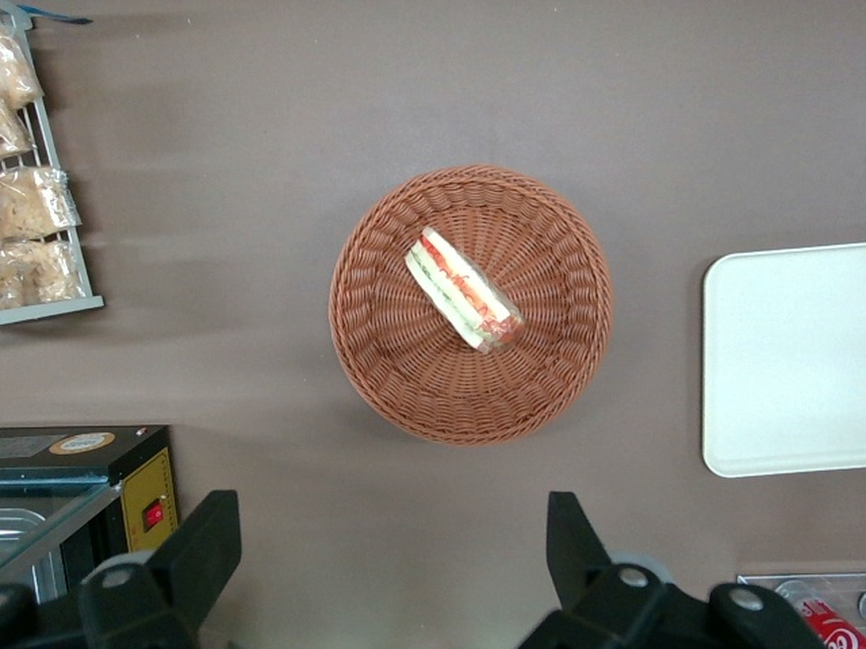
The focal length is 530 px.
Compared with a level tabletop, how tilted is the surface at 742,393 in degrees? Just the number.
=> 0
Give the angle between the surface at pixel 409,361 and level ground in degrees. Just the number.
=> 4
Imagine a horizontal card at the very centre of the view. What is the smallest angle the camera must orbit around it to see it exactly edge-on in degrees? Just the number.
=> 81
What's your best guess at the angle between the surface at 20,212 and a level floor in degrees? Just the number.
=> 5
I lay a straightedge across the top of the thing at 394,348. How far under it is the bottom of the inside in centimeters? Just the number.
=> 4.7
